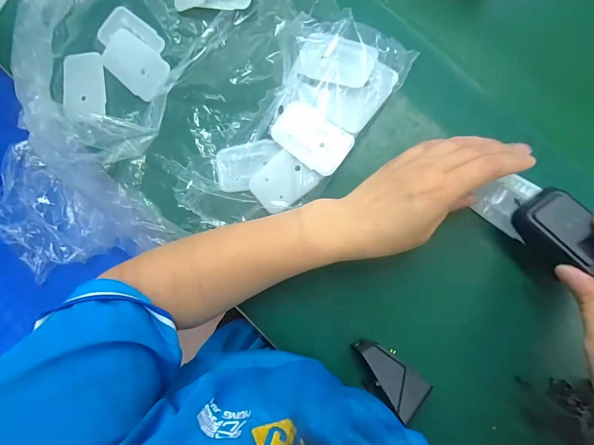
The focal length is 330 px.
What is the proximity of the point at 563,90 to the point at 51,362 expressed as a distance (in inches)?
36.11

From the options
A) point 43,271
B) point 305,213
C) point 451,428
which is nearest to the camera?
point 305,213

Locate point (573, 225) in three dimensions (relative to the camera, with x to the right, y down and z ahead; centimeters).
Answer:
(19.5, 0.3, 24.0)

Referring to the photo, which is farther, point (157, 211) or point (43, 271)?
point (43, 271)

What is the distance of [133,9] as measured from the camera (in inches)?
13.68

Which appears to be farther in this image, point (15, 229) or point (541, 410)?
point (15, 229)

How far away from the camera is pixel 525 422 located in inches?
11.16

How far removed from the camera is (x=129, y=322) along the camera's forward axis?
0.711 feet

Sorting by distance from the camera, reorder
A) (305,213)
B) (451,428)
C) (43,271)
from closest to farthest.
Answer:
(305,213) < (451,428) < (43,271)

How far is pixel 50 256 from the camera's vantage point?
1.863ft

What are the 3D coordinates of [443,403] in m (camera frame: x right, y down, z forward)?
(0.131, 0.162, 0.295)

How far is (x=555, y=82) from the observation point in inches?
27.70

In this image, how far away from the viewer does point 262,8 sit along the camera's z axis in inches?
12.47

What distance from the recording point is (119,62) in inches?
13.37

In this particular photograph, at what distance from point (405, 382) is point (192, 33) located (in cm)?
37.6

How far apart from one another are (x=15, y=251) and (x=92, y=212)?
0.580ft

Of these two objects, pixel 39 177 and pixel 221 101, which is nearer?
pixel 221 101

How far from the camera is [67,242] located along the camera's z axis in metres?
0.561

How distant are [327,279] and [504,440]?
203 millimetres

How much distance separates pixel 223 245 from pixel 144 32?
0.241 m

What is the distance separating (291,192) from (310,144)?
0.153 ft

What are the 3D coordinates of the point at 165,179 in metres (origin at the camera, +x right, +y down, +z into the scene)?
(-0.130, -0.042, 0.328)

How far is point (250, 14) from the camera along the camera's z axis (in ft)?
1.054
